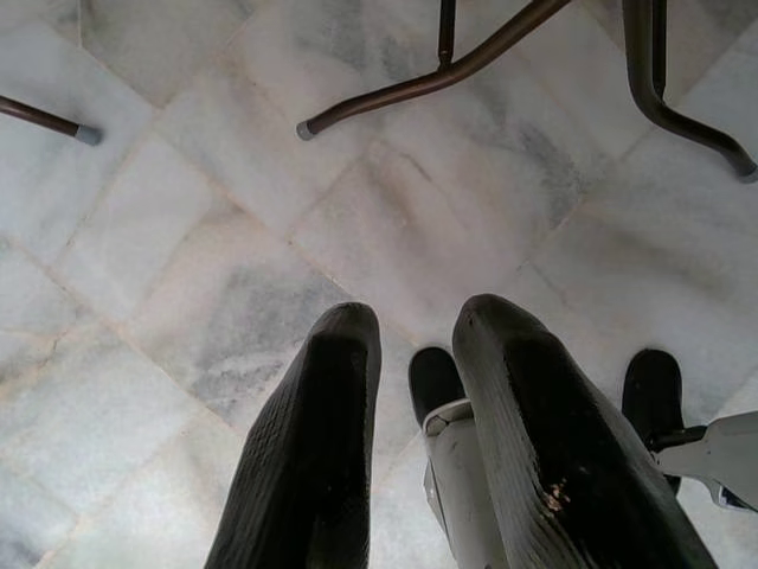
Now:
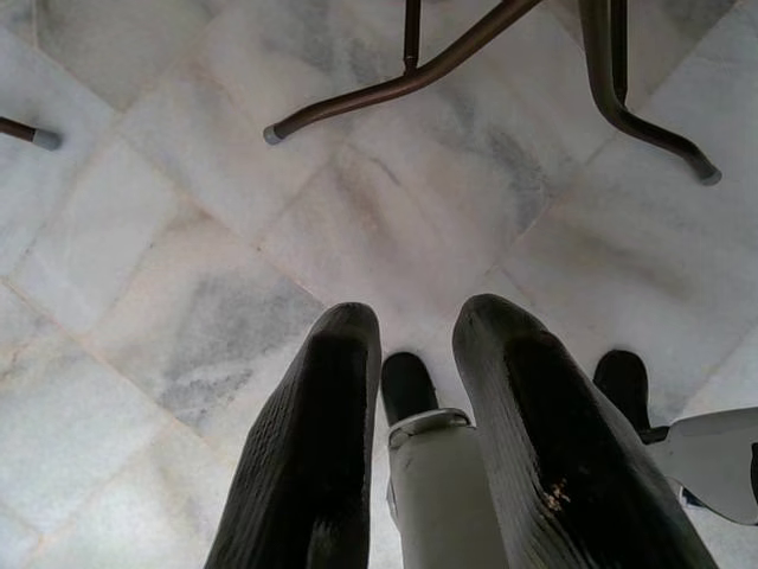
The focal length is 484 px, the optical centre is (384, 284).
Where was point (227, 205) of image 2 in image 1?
[260, 199]
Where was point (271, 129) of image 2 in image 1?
[304, 125]
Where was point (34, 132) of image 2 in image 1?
[78, 127]
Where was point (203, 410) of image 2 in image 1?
[233, 400]
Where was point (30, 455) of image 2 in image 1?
[68, 439]
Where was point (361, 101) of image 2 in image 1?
[395, 96]
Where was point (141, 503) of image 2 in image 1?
[172, 489]
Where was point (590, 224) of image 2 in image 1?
[623, 222]
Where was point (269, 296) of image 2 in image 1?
[299, 290]
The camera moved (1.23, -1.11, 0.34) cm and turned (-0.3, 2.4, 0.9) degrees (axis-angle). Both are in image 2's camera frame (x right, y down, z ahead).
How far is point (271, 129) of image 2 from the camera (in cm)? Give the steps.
In image 1: (304, 125)
Lens distortion: small
Corrected for the turn = (304, 125) rotated by (0.3, -2.4, -0.9) degrees = (280, 122)
Shift in x = 280 - 271 = 9 px, too small to triangulate
Depth by eye ~ 68.6 cm
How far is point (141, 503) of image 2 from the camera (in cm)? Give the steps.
In image 1: (172, 489)
Lens distortion: small
Corrected for the turn = (172, 489) rotated by (0.3, -2.4, -0.9) degrees = (151, 493)
Shift in x = 151 - 141 = 10 px
Pixels from centre = 151 - 384 = -233 px
Depth = (focal length * move right - pixels from centre * move ahead) / shift = (484 * 1.23 - (-233) * 0.34) / 10 = (595.32 - (-79.22)) / 10 = 674.54 / 10 = 67.5 cm
